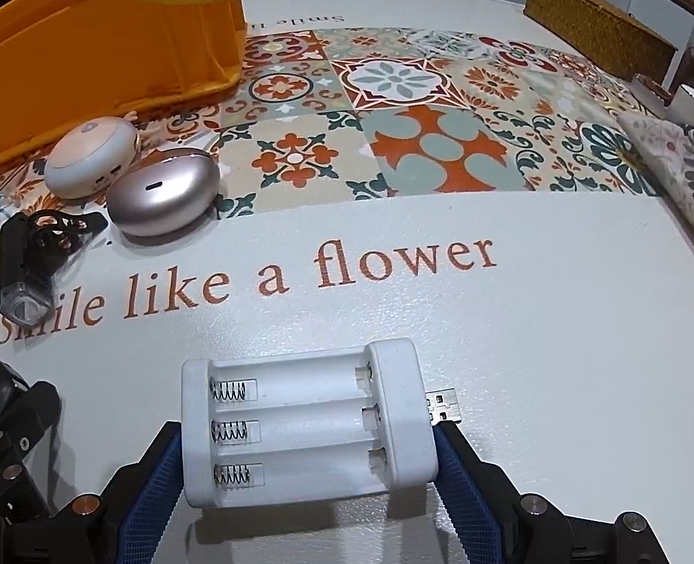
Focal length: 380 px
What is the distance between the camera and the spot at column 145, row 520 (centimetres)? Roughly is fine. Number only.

7

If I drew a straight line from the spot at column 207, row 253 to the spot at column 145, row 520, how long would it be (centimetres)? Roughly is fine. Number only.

14

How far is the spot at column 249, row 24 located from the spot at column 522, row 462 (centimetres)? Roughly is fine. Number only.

51

